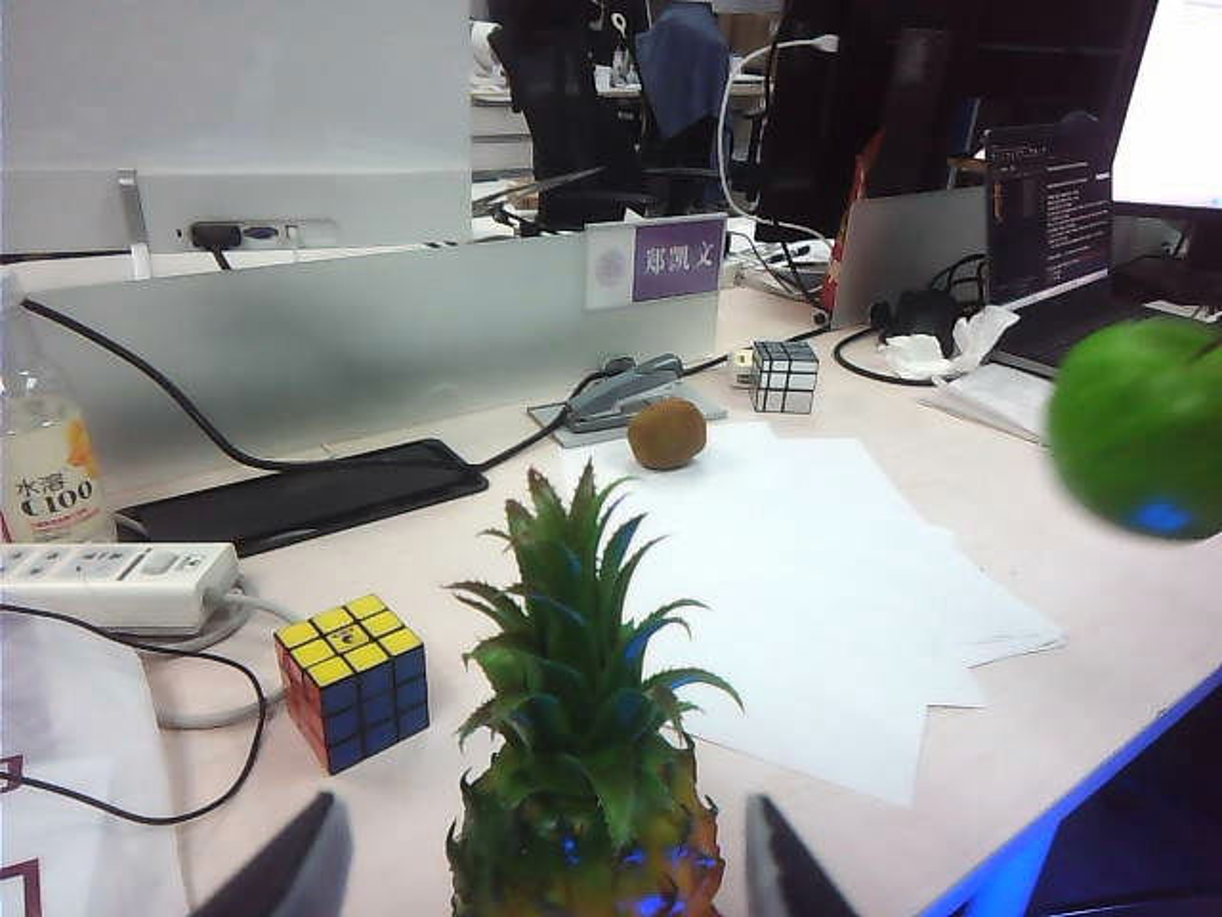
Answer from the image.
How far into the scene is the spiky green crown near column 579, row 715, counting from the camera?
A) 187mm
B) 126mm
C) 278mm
C)
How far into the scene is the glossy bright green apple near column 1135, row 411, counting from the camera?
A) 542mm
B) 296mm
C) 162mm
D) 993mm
B)
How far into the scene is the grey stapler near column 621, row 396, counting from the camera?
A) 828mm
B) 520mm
A)
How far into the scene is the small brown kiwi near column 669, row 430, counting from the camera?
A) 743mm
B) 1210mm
A)
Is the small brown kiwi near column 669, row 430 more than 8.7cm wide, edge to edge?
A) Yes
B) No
B)
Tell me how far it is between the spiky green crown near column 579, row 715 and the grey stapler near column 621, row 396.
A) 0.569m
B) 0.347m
A)
